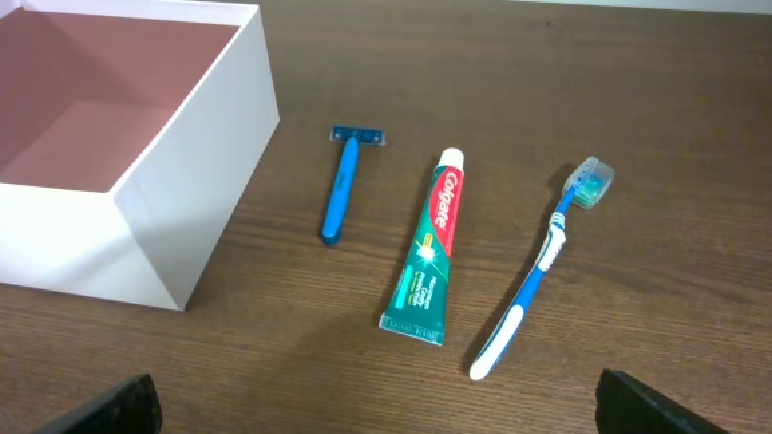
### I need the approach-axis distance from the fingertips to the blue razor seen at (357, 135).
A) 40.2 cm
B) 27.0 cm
B)

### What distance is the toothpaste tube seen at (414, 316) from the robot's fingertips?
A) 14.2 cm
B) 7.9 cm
A)

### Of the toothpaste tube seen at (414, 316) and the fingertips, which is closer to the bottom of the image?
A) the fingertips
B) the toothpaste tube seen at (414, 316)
A)

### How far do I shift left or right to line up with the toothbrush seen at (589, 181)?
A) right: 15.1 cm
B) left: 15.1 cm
A)

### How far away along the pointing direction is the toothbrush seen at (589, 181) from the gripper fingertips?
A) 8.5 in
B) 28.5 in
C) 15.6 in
A)

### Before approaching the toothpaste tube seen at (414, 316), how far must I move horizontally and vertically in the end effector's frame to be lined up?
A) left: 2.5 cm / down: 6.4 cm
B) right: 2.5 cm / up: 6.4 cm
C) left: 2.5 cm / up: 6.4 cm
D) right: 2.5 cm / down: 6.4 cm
D)

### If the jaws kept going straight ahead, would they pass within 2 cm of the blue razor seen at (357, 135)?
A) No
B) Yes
B)

